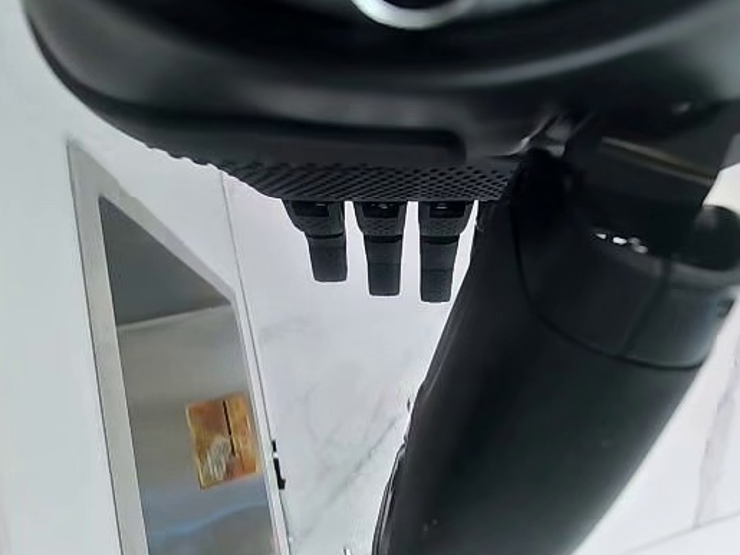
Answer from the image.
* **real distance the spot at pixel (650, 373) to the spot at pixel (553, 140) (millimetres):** 35
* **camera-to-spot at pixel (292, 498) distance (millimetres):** 670
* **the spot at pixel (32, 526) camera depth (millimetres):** 176
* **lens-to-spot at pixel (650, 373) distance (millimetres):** 56
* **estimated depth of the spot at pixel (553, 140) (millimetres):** 56
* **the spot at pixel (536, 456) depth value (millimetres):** 65
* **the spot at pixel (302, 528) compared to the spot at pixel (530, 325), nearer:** spot at pixel (530, 325)
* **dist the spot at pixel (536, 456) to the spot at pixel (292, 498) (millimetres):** 693
